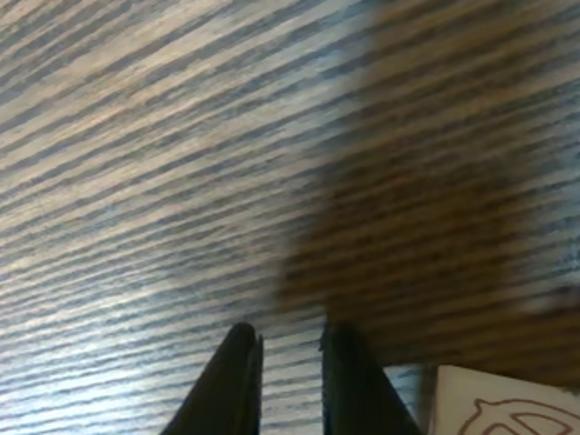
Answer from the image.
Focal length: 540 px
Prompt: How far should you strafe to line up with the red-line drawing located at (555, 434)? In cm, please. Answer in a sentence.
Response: The lateral shift required before the jaws line up with the red-line drawing located at (555, 434) is 3.9 cm to the right.

